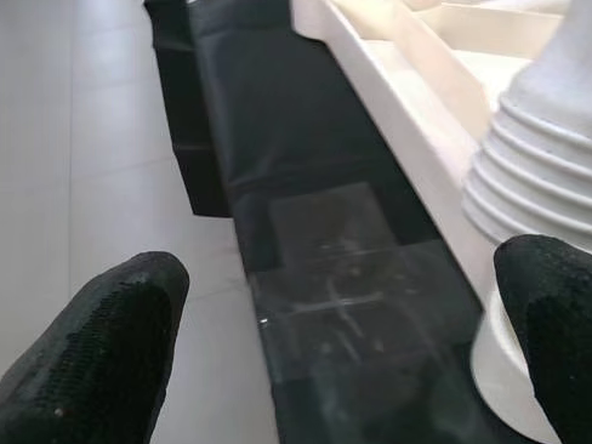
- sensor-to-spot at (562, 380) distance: 8 cm
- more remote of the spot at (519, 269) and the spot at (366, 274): the spot at (366, 274)
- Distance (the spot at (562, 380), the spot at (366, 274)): 14 cm
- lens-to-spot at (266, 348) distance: 20 cm
